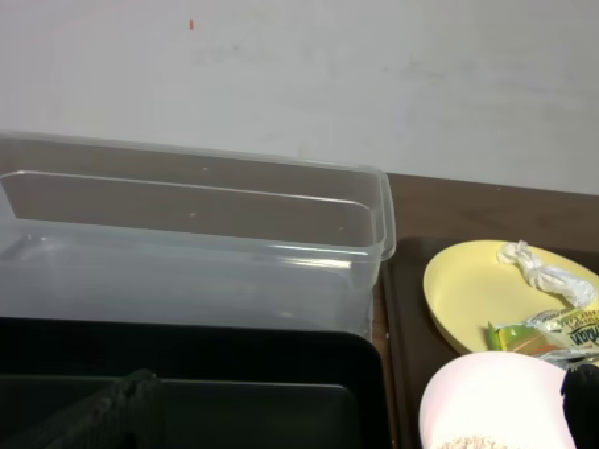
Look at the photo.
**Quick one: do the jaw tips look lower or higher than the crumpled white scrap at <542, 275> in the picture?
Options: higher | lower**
lower

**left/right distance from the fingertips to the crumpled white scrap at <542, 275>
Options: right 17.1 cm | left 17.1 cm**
right 17.1 cm

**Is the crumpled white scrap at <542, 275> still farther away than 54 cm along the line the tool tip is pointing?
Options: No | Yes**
No

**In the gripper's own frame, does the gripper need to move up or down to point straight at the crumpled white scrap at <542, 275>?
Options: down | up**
down

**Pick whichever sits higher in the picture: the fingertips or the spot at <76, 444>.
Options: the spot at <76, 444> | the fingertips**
the fingertips

